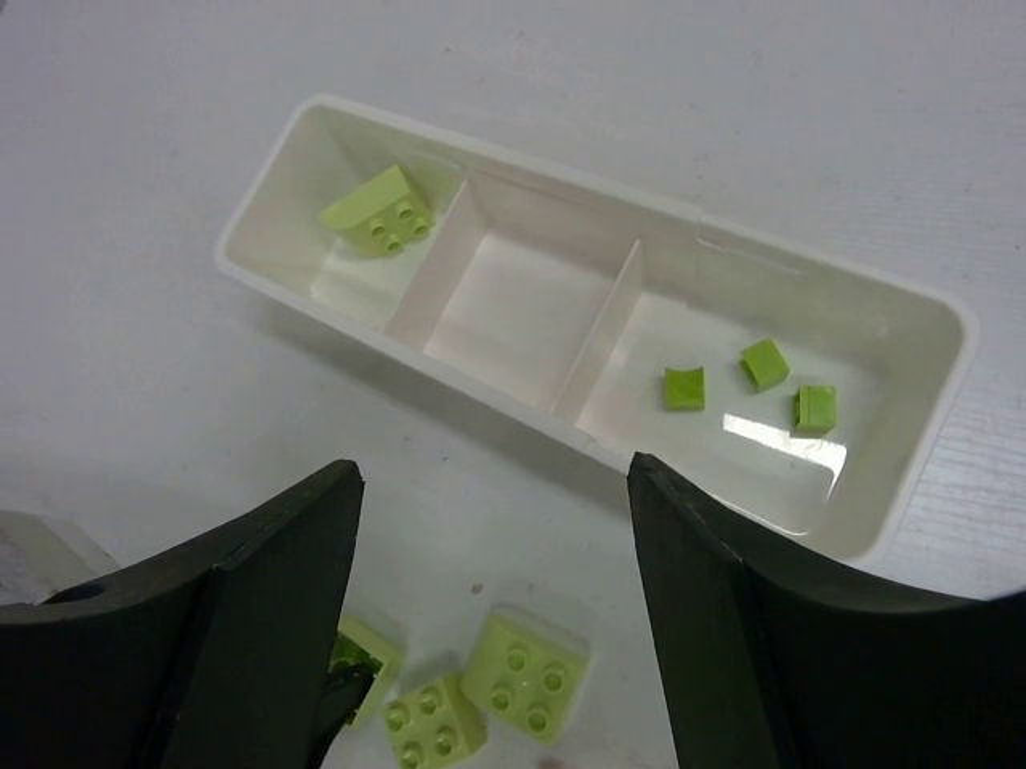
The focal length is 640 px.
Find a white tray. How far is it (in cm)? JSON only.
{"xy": [561, 284], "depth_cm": 30.2}
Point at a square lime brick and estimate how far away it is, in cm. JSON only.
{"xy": [682, 385], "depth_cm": 26.7}
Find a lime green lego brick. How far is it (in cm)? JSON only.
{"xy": [521, 676], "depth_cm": 24.8}
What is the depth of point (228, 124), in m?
0.40
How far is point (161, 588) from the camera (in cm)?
7.5
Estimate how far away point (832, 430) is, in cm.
25.4
